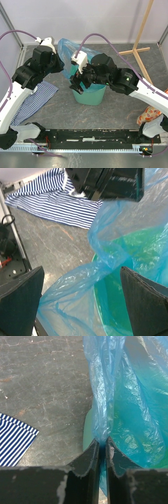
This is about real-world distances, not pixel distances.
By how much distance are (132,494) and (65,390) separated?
46.8 cm

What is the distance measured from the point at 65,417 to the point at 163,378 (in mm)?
308

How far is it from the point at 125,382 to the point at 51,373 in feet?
1.010

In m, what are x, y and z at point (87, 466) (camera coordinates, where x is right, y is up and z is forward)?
(0.002, -0.024, 0.078)

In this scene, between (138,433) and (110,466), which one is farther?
(138,433)

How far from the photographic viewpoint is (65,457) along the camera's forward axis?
0.456m

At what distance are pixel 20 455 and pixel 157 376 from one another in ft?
1.269

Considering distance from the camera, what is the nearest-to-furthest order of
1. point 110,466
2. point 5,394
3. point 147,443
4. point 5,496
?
point 5,496, point 110,466, point 147,443, point 5,394

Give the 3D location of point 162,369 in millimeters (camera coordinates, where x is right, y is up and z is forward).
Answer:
(126, 83, 230)

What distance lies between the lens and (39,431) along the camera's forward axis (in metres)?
0.451

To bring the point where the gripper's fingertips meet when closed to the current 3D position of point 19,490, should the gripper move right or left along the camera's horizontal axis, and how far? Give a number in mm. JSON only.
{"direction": "left", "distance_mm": 31}

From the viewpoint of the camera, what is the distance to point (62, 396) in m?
0.475

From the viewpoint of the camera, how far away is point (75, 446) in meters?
0.465

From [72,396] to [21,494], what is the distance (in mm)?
458

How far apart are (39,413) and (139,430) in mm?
317

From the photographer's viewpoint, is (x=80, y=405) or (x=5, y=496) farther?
(x=80, y=405)

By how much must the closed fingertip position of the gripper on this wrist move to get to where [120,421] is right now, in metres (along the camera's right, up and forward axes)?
(0.038, 0.017, 0.080)

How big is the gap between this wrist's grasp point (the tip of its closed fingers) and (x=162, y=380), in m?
0.159

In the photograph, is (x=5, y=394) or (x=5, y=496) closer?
(x=5, y=496)

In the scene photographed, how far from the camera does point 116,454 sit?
9.3cm

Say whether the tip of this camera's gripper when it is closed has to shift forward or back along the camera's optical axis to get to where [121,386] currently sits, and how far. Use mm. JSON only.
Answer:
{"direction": "forward", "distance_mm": 82}

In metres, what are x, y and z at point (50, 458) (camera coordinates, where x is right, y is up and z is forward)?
(-0.094, -0.110, 0.449)

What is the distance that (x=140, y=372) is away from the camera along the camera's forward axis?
0.236m

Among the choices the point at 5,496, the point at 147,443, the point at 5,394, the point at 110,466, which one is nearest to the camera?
the point at 5,496

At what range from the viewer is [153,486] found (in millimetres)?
29

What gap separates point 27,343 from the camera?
1.554 ft

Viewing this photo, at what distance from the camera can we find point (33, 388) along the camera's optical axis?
0.462 metres
